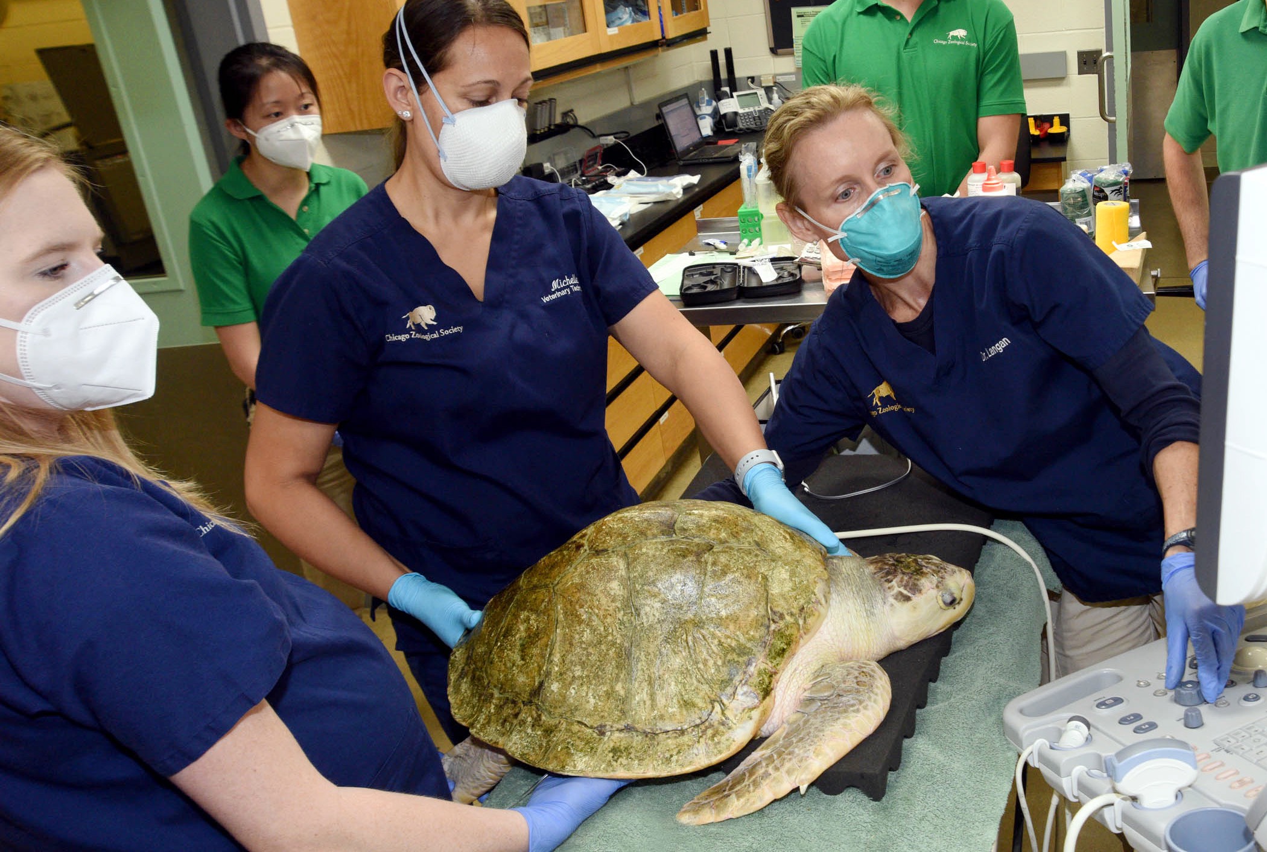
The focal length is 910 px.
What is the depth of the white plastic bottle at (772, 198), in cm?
300.2
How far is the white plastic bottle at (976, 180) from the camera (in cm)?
263.7
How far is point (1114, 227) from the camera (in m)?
2.467
